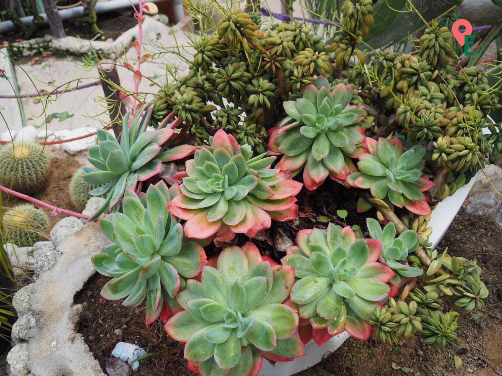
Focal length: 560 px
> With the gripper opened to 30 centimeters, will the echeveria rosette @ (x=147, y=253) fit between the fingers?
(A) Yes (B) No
(A) Yes
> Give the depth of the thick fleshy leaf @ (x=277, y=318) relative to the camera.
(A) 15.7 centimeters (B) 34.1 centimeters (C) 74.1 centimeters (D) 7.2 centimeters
(C) 74.1 centimeters
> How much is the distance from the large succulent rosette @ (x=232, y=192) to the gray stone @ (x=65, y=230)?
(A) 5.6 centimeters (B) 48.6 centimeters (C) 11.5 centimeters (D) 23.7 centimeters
(B) 48.6 centimeters
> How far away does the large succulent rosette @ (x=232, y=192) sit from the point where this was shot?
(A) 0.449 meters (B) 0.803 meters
(B) 0.803 meters
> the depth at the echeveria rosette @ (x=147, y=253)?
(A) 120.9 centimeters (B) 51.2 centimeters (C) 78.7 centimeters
(C) 78.7 centimeters
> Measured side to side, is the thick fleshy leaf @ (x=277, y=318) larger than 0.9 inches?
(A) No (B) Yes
(B) Yes
